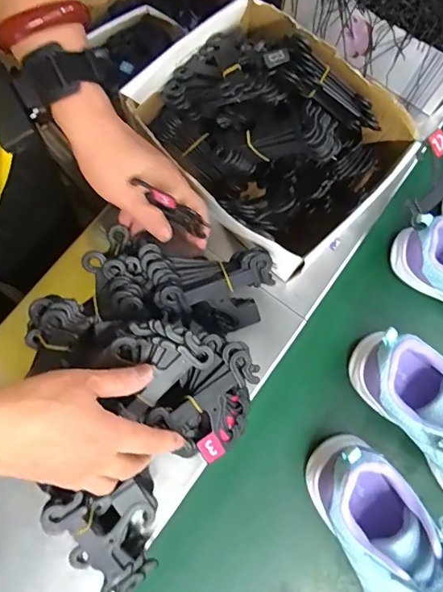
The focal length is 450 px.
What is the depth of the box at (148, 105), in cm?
43.8
